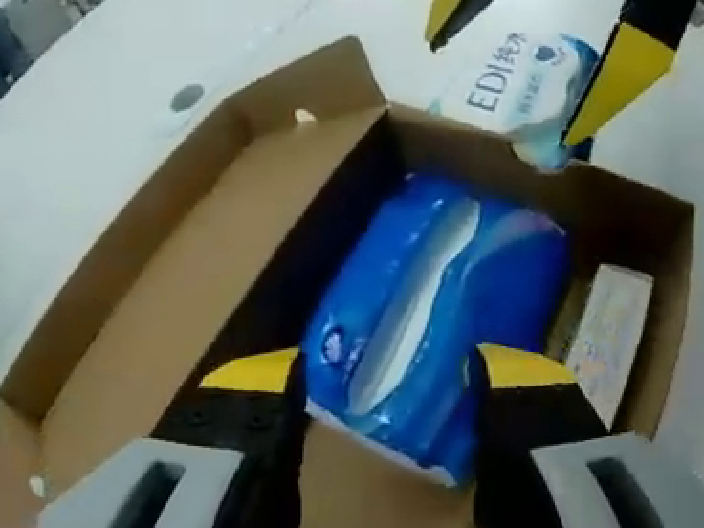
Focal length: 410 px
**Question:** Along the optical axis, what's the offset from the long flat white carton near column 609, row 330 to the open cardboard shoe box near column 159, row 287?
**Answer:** The open cardboard shoe box near column 159, row 287 is farther by 9.2 cm.

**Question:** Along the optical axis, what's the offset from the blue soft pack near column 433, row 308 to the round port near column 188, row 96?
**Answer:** The round port near column 188, row 96 is farther by 20.3 cm.

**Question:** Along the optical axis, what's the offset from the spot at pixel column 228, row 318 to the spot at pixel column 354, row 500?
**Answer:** The spot at pixel column 354, row 500 is farther by 3.7 cm.

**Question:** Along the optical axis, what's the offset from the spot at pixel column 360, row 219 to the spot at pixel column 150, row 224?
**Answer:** The spot at pixel column 150, row 224 is farther by 6.6 cm.

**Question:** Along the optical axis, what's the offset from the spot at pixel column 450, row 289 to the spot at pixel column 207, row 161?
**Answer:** The spot at pixel column 207, row 161 is farther by 11.5 cm.

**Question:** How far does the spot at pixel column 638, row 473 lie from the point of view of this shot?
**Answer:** It's about 5.0 cm away.

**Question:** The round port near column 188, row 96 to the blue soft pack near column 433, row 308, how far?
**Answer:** About 34.1 cm apart.

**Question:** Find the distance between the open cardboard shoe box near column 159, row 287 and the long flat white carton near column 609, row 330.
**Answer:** Best guess: 23.8 cm.

